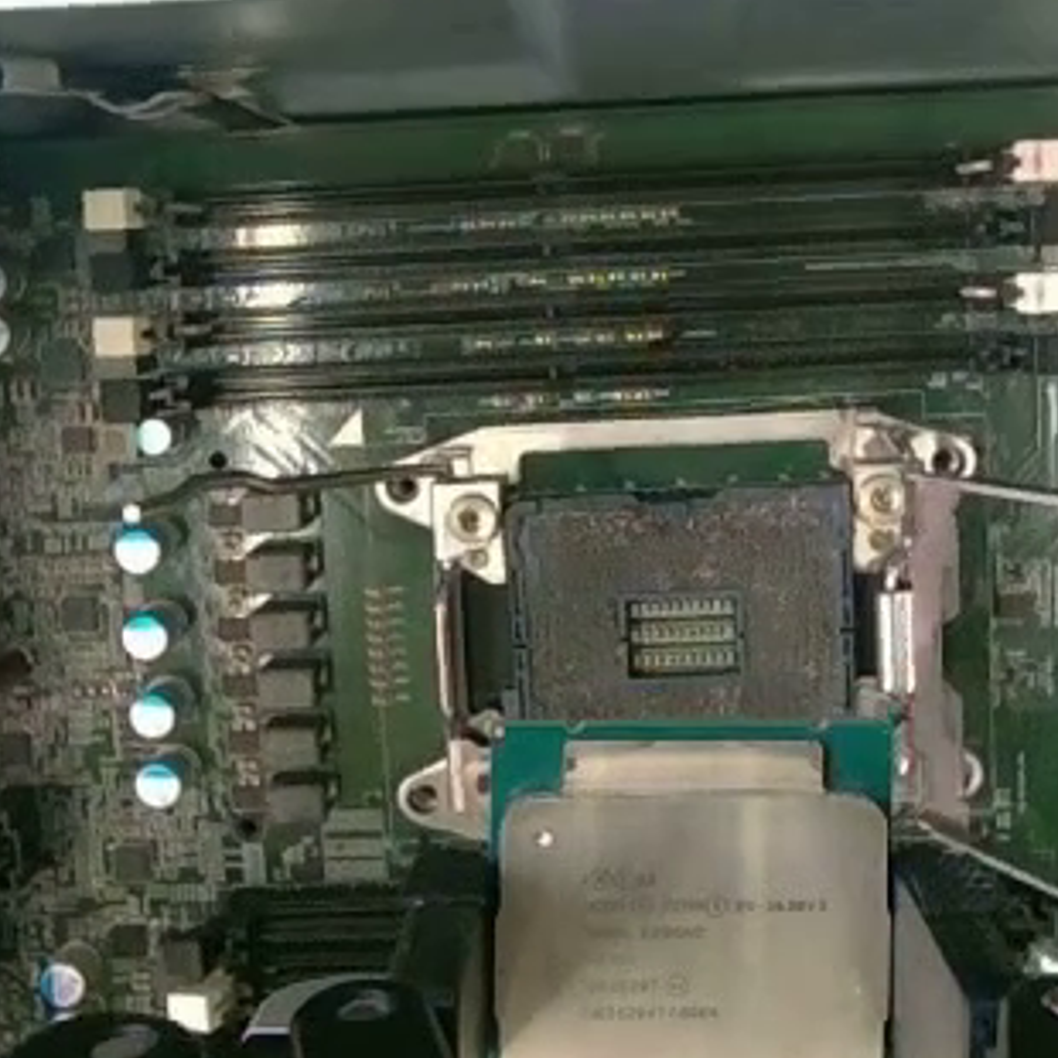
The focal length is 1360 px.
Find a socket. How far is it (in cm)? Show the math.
Location: (684, 622)
Edges: (513, 600), (851, 600)
Apparent span = 851 - 513 = 338 px
Actual span ≈ 5.8 cm
Distance = focal length × actual span / apparent span = 1360 × 5.8 / 338 = 23.3 cm
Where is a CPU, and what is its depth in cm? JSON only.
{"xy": [691, 960], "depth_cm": 14.7}
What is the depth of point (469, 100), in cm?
22.8
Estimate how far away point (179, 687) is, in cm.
23.9
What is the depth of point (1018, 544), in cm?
23.6
